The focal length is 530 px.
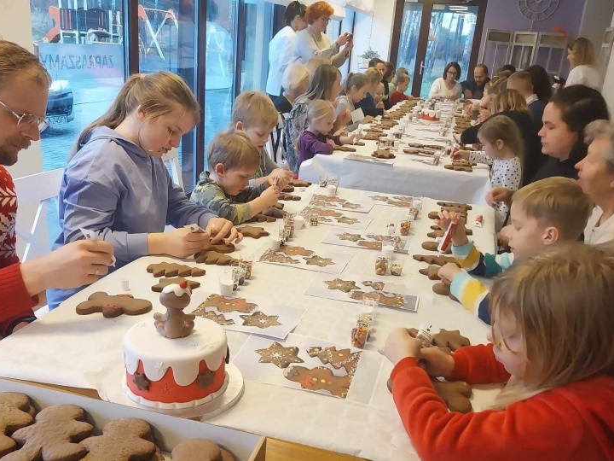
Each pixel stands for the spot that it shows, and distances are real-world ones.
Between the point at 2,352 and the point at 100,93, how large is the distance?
11.4 feet

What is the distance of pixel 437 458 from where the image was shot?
85 cm

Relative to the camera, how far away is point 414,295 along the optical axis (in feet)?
4.96

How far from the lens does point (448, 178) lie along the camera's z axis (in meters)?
3.21

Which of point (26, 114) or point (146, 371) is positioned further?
point (26, 114)

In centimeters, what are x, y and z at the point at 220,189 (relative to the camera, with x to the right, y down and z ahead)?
(-37, -17, 223)

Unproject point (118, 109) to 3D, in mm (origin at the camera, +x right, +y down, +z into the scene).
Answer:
(-673, -430, 1877)

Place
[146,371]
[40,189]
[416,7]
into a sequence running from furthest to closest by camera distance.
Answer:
[416,7]
[40,189]
[146,371]

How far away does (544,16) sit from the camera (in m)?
10.6

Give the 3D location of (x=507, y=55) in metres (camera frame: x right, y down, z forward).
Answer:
(3.94, -3.42, 10.52)

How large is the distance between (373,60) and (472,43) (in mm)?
3695

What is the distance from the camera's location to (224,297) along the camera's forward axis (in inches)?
54.8

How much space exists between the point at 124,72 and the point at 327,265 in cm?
322

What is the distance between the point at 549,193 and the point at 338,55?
5224 millimetres

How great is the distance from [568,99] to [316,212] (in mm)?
1382

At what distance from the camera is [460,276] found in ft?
4.96

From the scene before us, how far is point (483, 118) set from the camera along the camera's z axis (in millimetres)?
5240

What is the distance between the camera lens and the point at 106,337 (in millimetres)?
1151

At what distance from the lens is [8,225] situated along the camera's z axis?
59.9 inches

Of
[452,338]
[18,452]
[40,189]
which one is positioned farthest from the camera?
[40,189]

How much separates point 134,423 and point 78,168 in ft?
3.58

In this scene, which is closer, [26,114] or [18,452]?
[18,452]

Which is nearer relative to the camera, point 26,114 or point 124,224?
point 26,114
